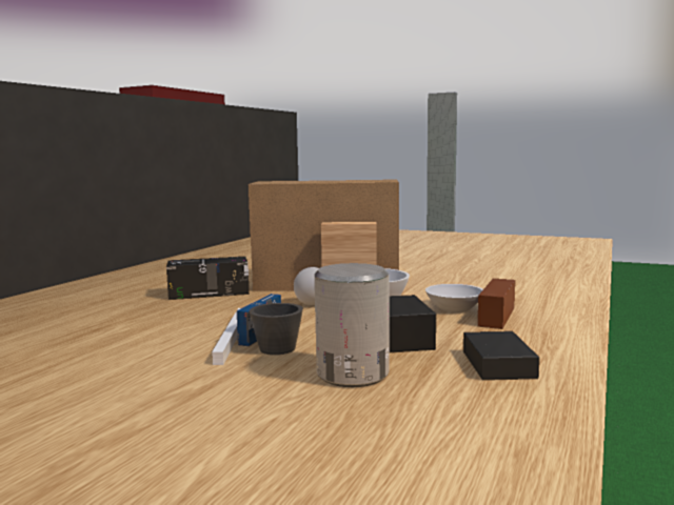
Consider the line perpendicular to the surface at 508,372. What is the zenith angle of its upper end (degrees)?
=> 90°.
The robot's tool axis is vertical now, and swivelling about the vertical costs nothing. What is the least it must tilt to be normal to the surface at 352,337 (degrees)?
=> 90°.
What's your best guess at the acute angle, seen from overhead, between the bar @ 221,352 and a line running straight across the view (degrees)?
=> 89°.
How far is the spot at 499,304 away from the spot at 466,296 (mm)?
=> 125 mm.
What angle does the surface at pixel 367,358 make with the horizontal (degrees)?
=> 90°.
